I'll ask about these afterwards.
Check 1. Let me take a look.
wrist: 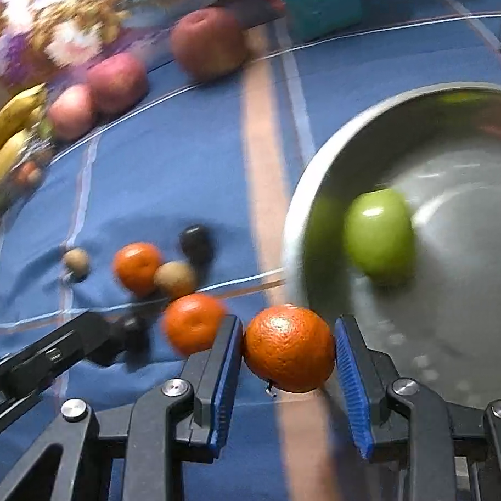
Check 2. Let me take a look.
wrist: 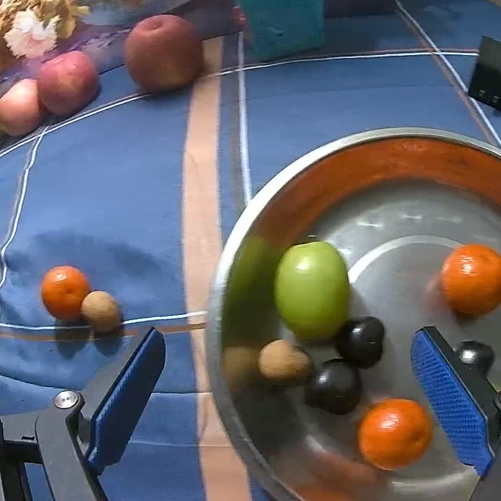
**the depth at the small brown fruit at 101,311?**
around 182 millimetres

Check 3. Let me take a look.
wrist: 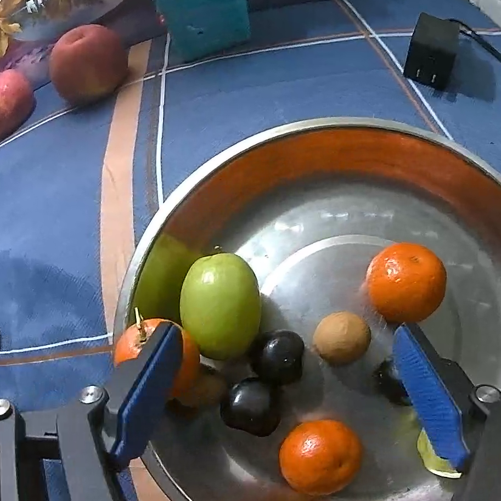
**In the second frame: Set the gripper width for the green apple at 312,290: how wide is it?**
around 39 millimetres

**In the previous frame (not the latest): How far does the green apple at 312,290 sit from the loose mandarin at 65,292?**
around 158 millimetres

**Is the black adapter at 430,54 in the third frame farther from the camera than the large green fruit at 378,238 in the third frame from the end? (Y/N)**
Y

